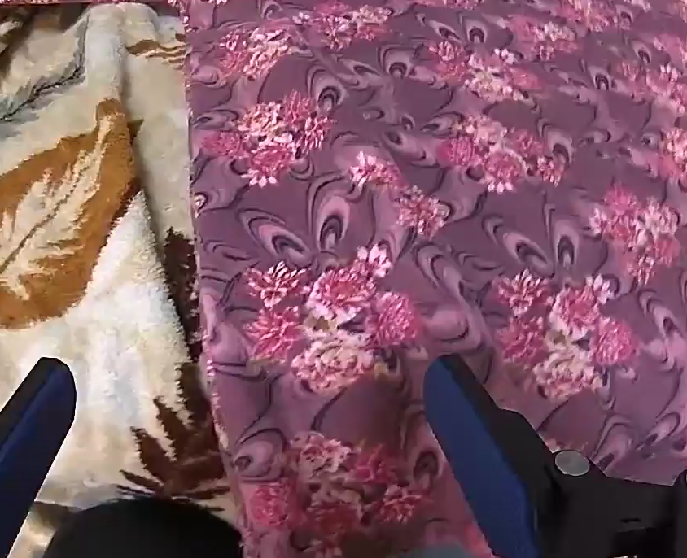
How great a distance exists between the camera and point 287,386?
0.149m

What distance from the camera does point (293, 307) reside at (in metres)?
0.159

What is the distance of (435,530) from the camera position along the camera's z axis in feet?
0.489

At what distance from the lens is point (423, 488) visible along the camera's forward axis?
0.150 m

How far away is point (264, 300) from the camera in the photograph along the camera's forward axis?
6.24 inches

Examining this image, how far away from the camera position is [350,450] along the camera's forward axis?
147 mm

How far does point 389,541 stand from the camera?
0.148 meters
